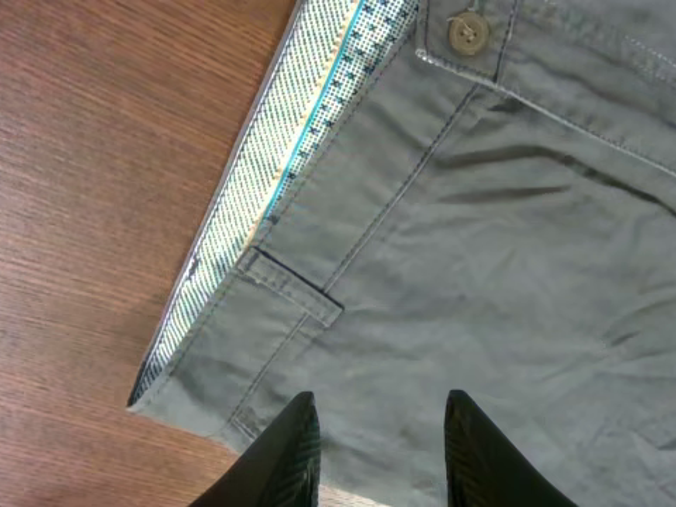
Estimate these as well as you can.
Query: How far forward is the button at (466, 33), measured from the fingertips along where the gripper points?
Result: Roughly 135 mm.
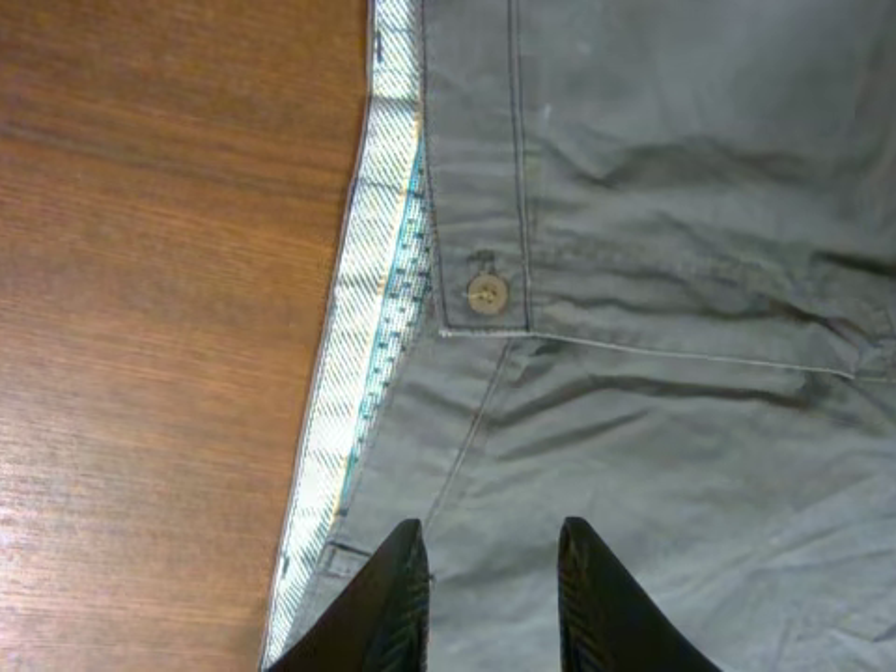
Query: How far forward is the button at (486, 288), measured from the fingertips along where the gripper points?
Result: Roughly 158 mm.
